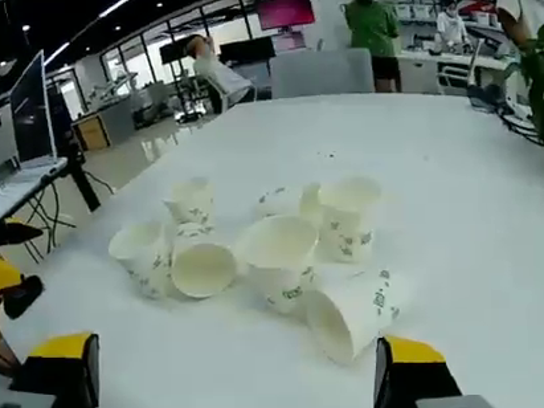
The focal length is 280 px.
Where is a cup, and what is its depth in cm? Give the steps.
Pixel: (203, 261)
Endpoints: (172, 260), (234, 260)
Size in the image = 234 − 172 = 62 px
Actual size ≈ 7.2 cm
Distance = focal length × actual size ÷ size in the image = 280 × 7.2 ÷ 62 = 32.5 cm
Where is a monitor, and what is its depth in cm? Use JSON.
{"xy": [279, 11], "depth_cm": 228.0}
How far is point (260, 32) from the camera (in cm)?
430.3
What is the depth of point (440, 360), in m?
0.065
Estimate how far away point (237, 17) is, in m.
4.281
